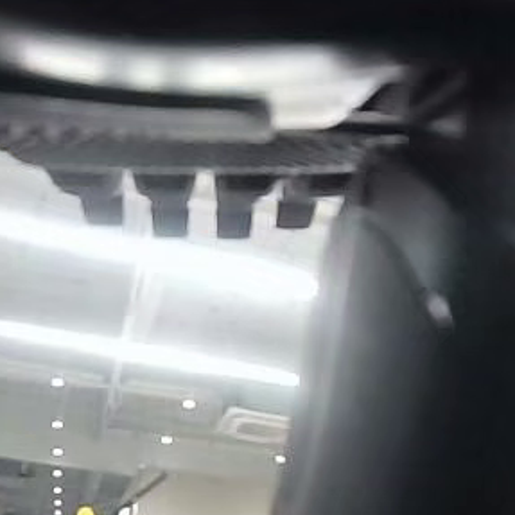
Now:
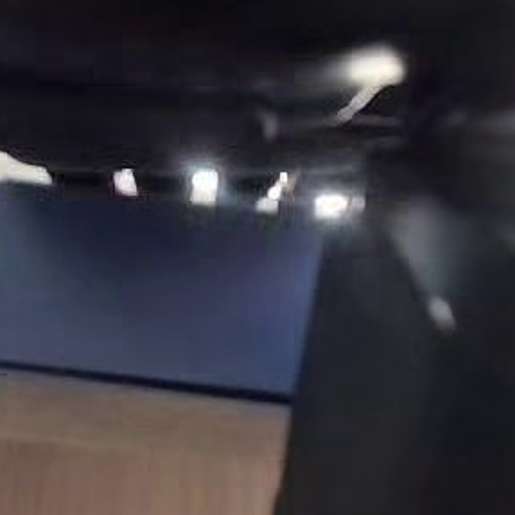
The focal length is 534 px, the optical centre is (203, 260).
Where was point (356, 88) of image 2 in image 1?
moved
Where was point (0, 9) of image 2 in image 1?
on the gripper
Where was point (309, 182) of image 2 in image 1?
on the gripper
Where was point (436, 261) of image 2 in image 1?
on the gripper
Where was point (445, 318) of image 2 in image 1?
on the gripper
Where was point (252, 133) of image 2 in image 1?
on the gripper
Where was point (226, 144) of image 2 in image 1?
on the gripper
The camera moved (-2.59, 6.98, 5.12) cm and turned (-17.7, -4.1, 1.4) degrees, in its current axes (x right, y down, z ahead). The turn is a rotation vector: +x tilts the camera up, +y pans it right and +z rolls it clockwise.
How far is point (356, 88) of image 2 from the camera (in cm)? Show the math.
In image 1: it moved, so can't triangulate
Depth ≈ 5.1 cm
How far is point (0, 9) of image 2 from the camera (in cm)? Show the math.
In image 1: it moves with the camera, so can't triangulate
Depth ≈ 4.8 cm
